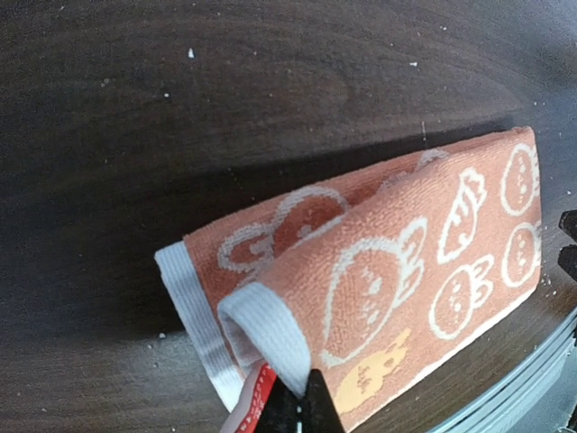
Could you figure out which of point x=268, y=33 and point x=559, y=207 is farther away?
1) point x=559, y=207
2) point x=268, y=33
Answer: 1)
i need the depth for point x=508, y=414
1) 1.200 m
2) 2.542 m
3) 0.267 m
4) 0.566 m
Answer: 3)
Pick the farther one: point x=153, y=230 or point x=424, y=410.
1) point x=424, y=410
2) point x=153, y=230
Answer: 1)
